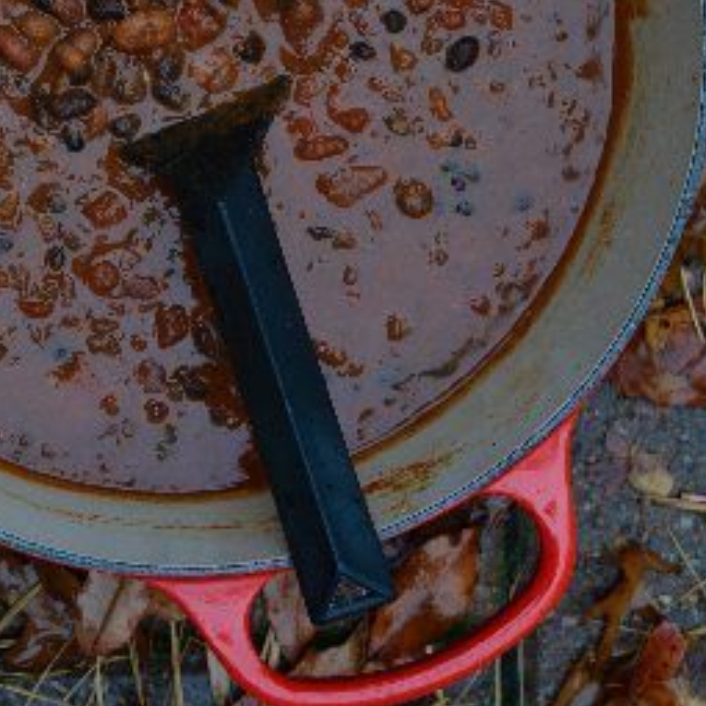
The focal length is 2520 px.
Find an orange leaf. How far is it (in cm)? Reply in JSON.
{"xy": [671, 364], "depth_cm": 81.9}
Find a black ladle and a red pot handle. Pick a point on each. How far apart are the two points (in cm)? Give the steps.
Black ladle: pixel (269, 350), depth ~ 67.1 cm
Red pot handle: pixel (438, 668), depth ~ 68.3 cm
Gap in the image plane ~ 9.9 cm
Depth gap = 68.3 - 67.1 = 1.2 cm
Straight-line distance = sqrt(gap in the image plane**2 + depth gap**2) = sqrt(9.9**2 + 1.2**2) = 10.0 cm
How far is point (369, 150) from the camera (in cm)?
71.8
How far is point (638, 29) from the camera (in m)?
0.733
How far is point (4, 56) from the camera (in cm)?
70.9
